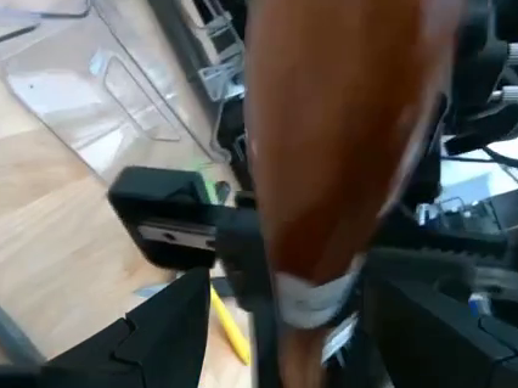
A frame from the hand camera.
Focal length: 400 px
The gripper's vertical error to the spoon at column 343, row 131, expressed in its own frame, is 4.6 centimetres up.
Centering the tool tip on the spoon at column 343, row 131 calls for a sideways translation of 0.5 centimetres right.
